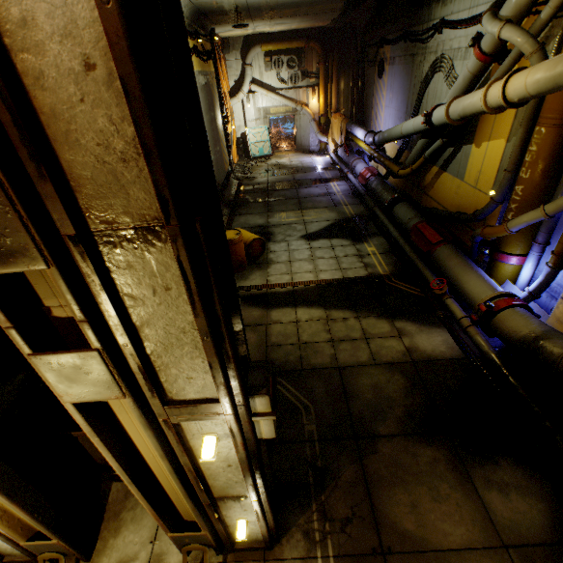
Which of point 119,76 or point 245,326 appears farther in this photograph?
point 245,326

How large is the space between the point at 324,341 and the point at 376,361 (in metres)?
1.18

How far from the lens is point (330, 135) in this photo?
21.2m

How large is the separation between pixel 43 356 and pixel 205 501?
2266 mm

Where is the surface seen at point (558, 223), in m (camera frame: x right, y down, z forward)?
(5.89, -1.22, 6.70)

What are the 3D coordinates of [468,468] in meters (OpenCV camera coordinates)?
(2.78, 2.79, 4.56)

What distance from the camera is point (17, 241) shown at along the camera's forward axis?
4.66 ft

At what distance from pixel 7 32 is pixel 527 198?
839cm

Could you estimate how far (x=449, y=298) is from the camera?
7.39m

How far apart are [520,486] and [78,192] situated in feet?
20.2

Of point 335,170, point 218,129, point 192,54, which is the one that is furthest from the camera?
point 335,170

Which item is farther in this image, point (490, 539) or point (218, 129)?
point (218, 129)

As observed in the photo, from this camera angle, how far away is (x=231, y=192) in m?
16.5

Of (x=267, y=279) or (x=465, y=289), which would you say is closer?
(x=465, y=289)

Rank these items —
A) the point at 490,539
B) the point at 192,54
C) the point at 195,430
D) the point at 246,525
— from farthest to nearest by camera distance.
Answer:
the point at 192,54, the point at 490,539, the point at 246,525, the point at 195,430

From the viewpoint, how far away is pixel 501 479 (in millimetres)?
4416

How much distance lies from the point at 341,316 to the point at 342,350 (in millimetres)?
1133

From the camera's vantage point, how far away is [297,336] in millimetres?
7156

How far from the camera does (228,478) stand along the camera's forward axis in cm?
294

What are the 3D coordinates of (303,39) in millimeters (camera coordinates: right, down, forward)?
(1358, -15037, 19625)

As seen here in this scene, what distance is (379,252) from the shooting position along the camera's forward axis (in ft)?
33.2

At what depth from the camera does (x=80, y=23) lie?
1.09 meters

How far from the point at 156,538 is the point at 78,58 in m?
5.33
